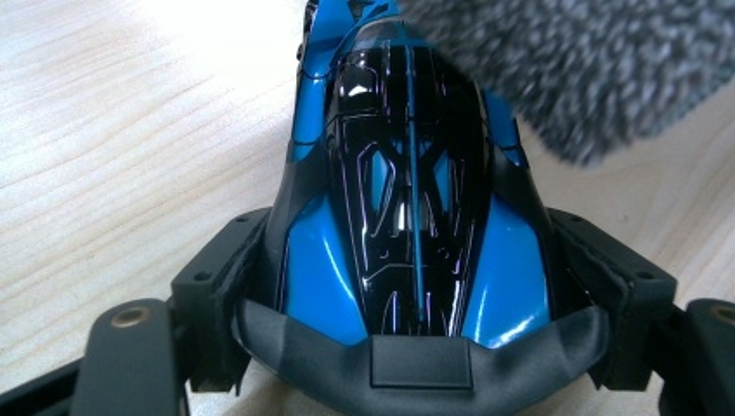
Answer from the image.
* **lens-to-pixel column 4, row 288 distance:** 10.5 cm
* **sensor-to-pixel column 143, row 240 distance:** 11.2 cm
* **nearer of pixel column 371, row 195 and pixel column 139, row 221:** pixel column 371, row 195
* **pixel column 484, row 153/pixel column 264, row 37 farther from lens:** pixel column 264, row 37
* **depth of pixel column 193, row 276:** 6.5 cm
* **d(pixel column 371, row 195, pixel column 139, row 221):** 8.3 cm
